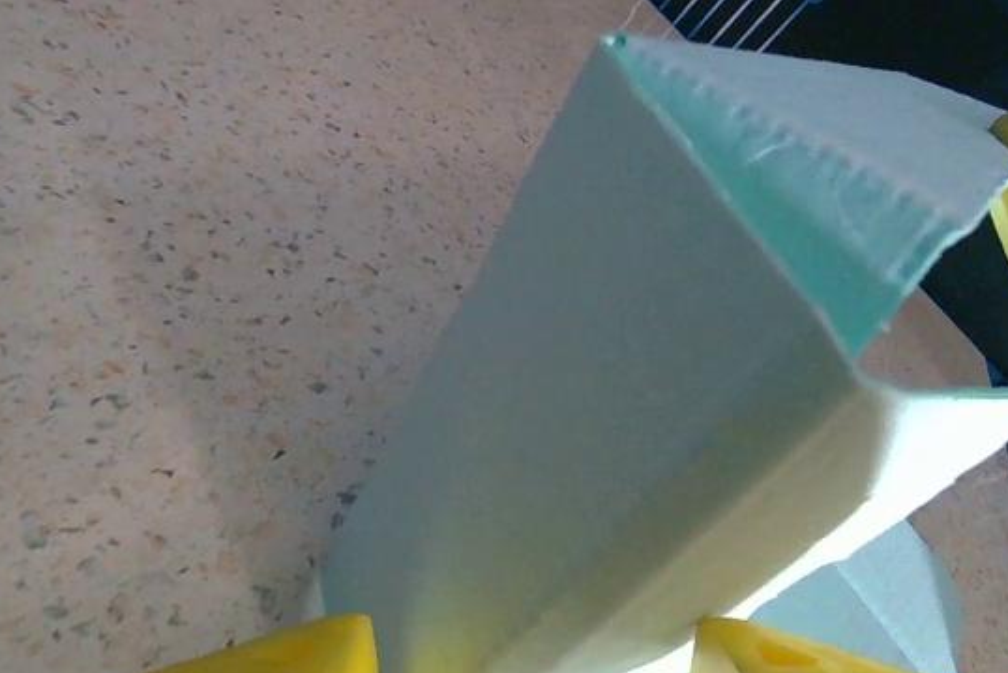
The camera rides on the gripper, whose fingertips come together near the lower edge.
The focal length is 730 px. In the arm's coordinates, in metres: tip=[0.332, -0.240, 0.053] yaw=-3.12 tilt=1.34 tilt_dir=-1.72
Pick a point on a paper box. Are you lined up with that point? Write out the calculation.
Paper box: at (636, 370)
Where the gripper would land if lowered vertically: (532, 655)
Error right in the picture ~ -0.015 m, after correcting for the viewing angle (in raw pixels, the point is right of the landing spot)
Error up in the picture ~ 0.009 m
Picture right, in the arm's axes = (cos(yaw), sin(yaw)) = (cos(-3.12), sin(-3.12)) = (-1.000, -0.022)
Picture up, in the arm's axes = (-sin(yaw), cos(yaw)) = (0.022, -1.000)
Move = error right * picture right + error up * picture up = -0.015 * (-1.000, -0.022) + 0.009 * (0.022, -1.000) = (0.015, -0.009) m
New position = tip + move = (0.332, -0.240) + (0.015, -0.009) = (0.347, -0.249) m
Distance to move = sqrt(0.015**2 + (-0.009)**2) = 0.017 m
Lined up (within 0.02 m)? 0.017 < 0.02, so yes
